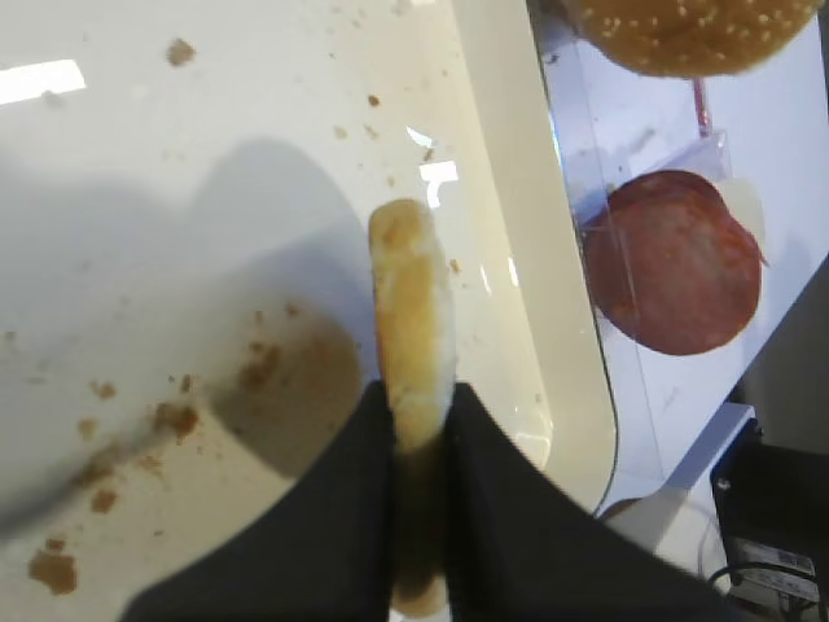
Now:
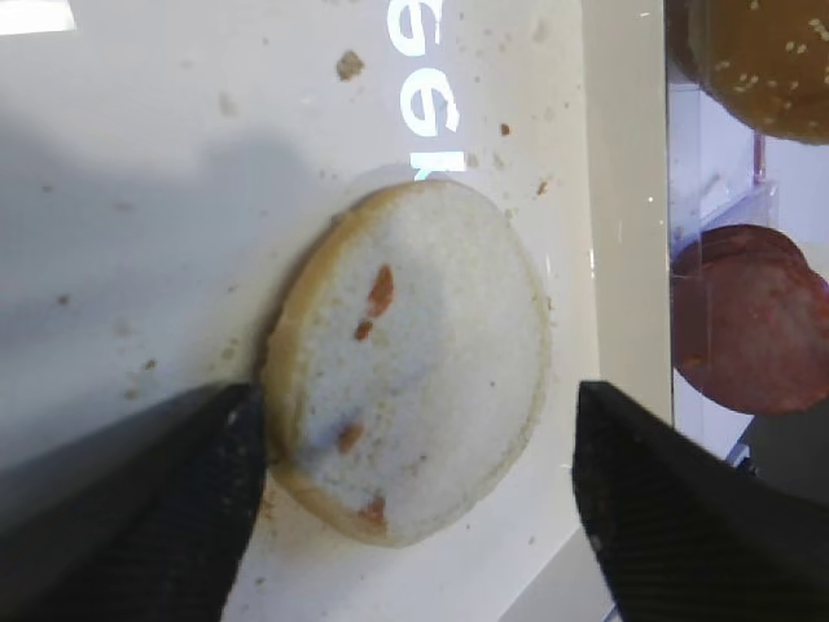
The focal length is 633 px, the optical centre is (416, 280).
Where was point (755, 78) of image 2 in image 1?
[618, 20]
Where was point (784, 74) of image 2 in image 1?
[643, 13]
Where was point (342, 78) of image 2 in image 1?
[174, 64]
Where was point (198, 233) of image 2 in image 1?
[31, 217]
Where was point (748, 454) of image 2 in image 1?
[753, 414]
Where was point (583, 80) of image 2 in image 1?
[461, 49]
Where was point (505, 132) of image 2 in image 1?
[374, 103]
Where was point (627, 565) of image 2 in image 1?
on the gripper
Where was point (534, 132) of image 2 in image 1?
[409, 102]
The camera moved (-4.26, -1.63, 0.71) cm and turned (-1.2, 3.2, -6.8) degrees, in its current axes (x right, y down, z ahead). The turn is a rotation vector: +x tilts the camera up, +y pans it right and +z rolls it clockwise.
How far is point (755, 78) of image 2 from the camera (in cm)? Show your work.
Same point in image 1: (618, 20)
Lens distortion: small
With the camera's turn undone = (618, 20) rotated by (1.2, -3.2, 6.8) degrees = (611, 33)
Disparity in x = 611 − 755 = -144 px
Pixels from centre = 611 − 416 = 195 px
Depth = (focal length × move right − pixels from centre × move ahead) ÷ disparity = (633 × (-4.26) − 195 × 0.71) ÷ (-144) = (-2696.58 − 138.45) ÷ (-144) = -2835.03 ÷ (-144) = 19.7 cm
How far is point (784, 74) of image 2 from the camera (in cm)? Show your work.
Same point in image 1: (643, 13)
Lens distortion: small
With the camera's turn undone = (643, 13) rotated by (1.2, -3.2, 6.8) degrees = (636, 29)
Disparity in x = 636 − 784 = -148 px
Pixels from centre = 636 − 416 = 220 px
Depth = (focal length × move right − pixels from centre × move ahead) ÷ disparity = (633 × (-4.26) − 220 × 0.71) ÷ (-148) = (-2696.58 − 156.2) ÷ (-148) = -2852.78 ÷ (-148) = 19.3 cm
